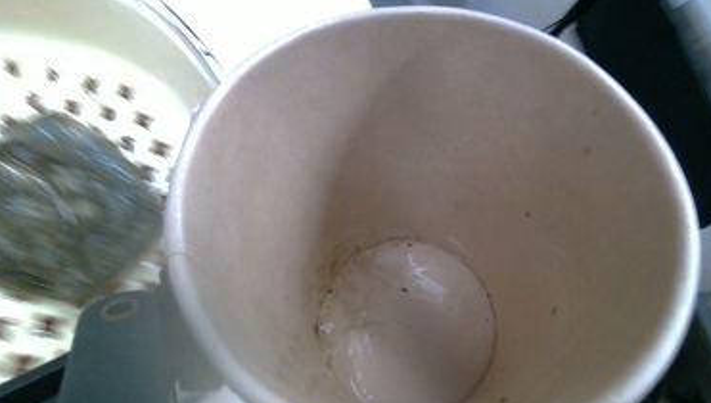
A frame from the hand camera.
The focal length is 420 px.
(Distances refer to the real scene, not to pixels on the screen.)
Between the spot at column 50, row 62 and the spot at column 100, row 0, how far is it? 28 millimetres.
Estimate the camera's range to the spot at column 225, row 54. 304 millimetres.
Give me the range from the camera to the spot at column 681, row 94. 717 millimetres.
